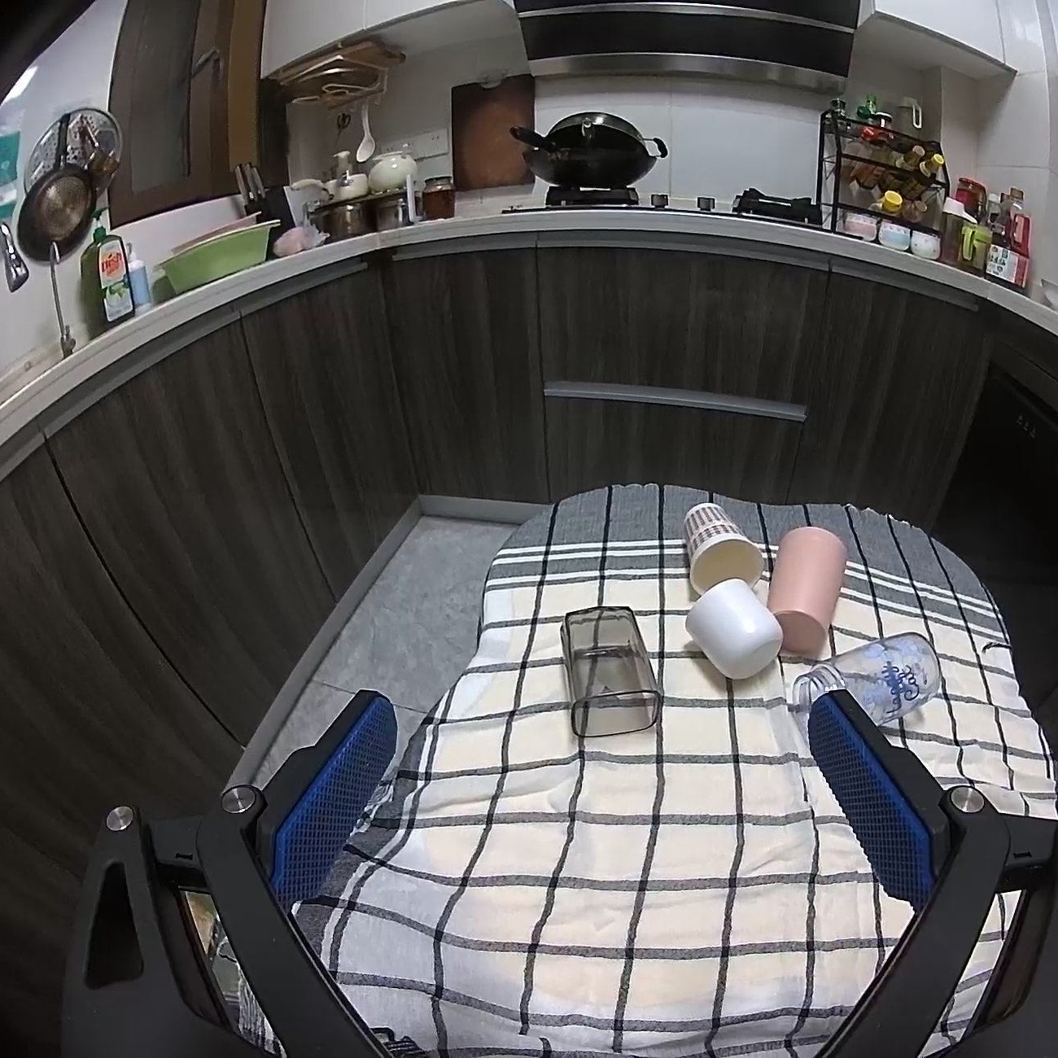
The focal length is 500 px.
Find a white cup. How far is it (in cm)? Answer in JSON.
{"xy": [732, 626], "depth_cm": 39.3}
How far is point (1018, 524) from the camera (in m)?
0.71
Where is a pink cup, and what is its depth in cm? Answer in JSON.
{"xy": [813, 556], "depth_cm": 44.5}
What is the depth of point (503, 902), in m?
0.27
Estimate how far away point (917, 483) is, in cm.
105.0
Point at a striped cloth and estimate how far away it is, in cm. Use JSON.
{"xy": [673, 887], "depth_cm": 27.8}
